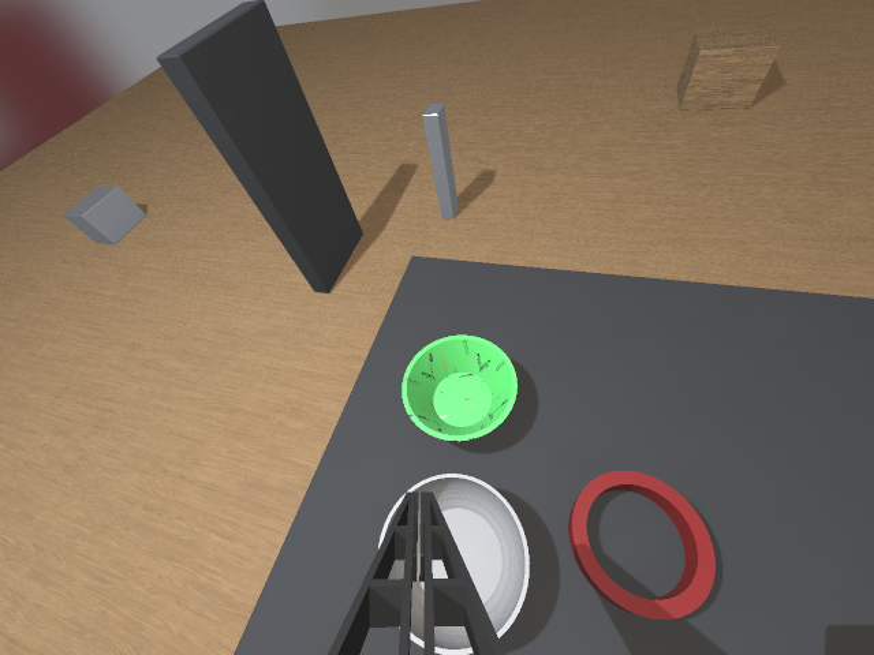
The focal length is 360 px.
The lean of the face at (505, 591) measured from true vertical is 33 degrees.
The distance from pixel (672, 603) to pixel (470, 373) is 24.1 centimeters.
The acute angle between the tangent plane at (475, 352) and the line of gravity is 30 degrees.
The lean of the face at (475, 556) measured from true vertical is 90 degrees.
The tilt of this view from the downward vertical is 36 degrees.
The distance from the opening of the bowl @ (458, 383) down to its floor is 3.6 centimeters.
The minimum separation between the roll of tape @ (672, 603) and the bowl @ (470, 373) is 8.3 centimeters.
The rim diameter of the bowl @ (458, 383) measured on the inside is 10.4 centimeters.
